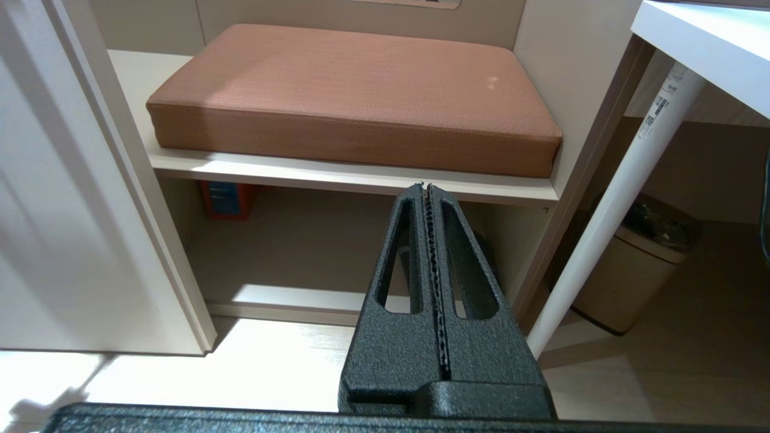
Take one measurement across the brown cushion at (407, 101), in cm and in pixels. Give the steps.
True span: about 67.1 cm
Edge pixels: (166, 82), (548, 113)
Span in pixels = sqrt((548 - 166)^2 + (113 - 82)^2) = 383 px
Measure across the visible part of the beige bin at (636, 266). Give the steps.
True span: about 32.7 cm
Edge pixels: (599, 326), (674, 208)
Span in pixels = sqrt((674 - 599)^2 + (326 - 208)^2) = 140 px
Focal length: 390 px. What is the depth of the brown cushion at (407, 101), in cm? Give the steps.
Depth = focal length * true span / span in pixels = 390 * 67.1 / 383 = 68.3 cm
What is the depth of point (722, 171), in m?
1.182
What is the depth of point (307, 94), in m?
0.666
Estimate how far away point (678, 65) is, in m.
0.437
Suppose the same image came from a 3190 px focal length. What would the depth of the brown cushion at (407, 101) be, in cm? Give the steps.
Depth = focal length * true span / span in pixels = 3190 * 67.1 / 383 = 558.9 cm
